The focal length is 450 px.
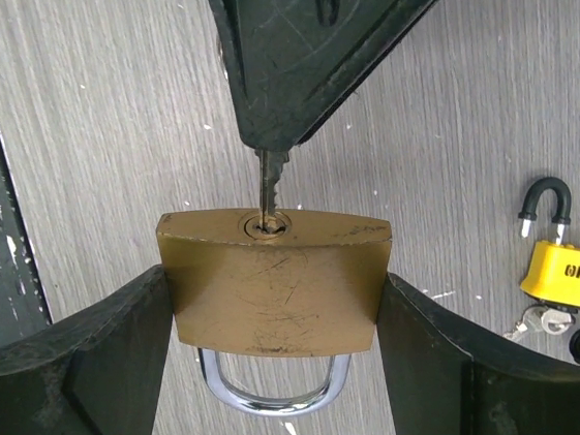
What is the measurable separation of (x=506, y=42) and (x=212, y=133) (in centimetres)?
18.5

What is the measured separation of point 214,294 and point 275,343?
0.027 meters

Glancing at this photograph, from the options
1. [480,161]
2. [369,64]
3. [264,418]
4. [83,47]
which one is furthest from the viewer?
[264,418]

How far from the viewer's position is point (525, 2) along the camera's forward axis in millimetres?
265

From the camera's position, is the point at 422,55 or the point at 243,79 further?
the point at 422,55

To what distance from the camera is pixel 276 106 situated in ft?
0.332

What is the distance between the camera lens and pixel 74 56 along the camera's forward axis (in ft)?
0.868

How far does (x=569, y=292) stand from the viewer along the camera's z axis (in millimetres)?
276

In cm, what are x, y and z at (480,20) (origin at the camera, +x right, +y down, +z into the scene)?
(11.2, -11.7, 26.7)

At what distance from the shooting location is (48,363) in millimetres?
70

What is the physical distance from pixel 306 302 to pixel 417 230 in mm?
178

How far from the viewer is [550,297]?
277mm

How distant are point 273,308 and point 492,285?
22.1 cm

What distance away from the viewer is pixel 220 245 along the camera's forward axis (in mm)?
123

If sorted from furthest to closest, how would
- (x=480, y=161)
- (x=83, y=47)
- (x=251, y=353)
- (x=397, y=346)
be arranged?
(x=480, y=161), (x=83, y=47), (x=251, y=353), (x=397, y=346)

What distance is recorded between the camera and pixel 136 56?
266 millimetres

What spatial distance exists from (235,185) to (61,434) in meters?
0.222

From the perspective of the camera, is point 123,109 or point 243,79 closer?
point 243,79

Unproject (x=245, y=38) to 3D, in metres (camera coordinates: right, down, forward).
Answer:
(-0.009, -0.037, 0.094)

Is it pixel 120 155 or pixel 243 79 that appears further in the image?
pixel 120 155

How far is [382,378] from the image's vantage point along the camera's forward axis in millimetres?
316

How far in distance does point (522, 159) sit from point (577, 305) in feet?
0.319

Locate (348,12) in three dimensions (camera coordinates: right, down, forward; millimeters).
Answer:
(11, -38, 84)
